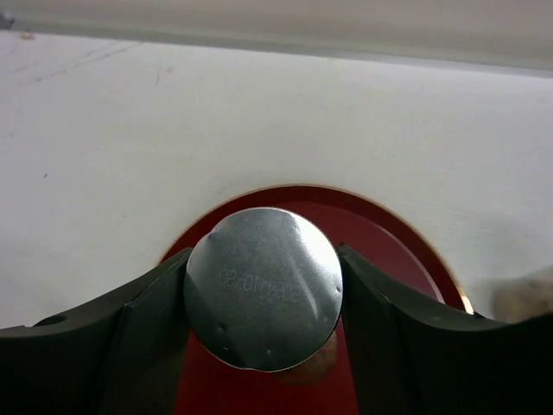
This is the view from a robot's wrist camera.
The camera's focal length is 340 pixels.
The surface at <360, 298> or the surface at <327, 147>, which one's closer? The surface at <360, 298>.
